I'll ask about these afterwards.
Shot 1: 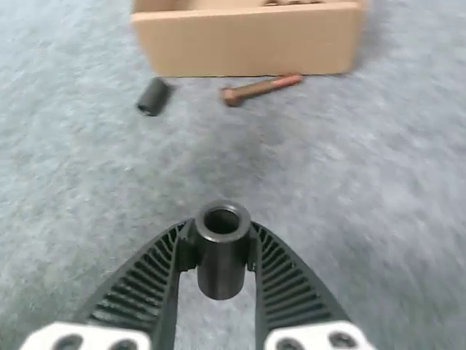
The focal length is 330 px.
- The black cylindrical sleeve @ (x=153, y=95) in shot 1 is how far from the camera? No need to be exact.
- 0.30m.
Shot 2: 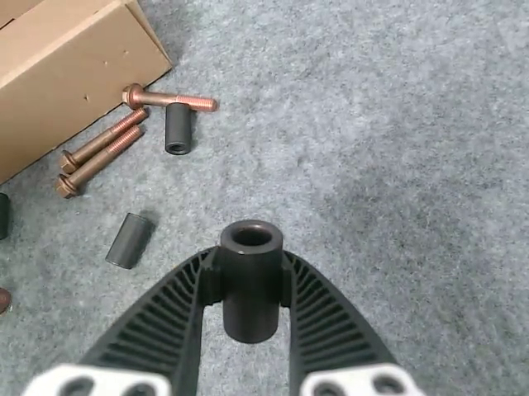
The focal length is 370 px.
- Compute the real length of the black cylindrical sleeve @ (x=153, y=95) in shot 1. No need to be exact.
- 0.04m.
